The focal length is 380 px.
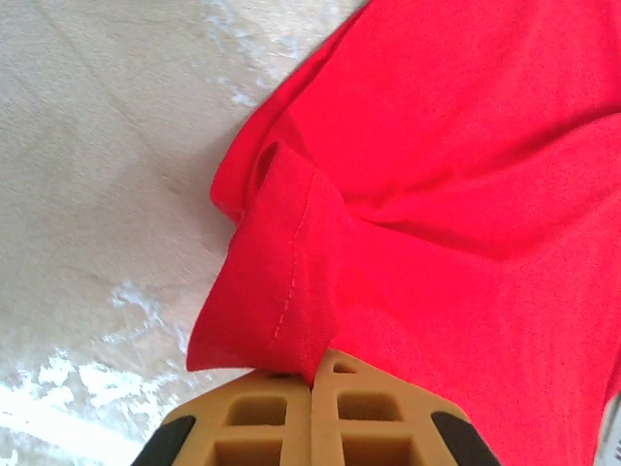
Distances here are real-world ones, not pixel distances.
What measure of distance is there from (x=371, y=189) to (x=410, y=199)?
2.6 centimetres

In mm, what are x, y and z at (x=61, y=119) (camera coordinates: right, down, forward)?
(-70, -32, 107)

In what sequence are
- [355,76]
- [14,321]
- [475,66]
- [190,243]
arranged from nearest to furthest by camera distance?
1. [14,321]
2. [190,243]
3. [355,76]
4. [475,66]

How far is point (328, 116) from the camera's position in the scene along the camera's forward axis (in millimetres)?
165

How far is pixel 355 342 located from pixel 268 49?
0.475 ft

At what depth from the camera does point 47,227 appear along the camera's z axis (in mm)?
110

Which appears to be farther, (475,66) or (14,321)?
(475,66)

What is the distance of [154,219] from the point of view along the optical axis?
12.7cm

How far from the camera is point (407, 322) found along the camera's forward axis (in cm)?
22.1

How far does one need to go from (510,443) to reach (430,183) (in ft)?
0.760

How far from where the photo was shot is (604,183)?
29.5 cm

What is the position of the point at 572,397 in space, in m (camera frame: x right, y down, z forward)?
(0.235, 0.147, 0.329)

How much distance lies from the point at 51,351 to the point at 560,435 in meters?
0.398

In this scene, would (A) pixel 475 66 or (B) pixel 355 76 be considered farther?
(A) pixel 475 66

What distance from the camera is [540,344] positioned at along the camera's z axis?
0.291 meters

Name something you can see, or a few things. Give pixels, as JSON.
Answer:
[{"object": "t-shirt", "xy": [281, 291]}]

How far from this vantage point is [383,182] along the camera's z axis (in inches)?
7.38

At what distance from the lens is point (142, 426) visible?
0.449 feet
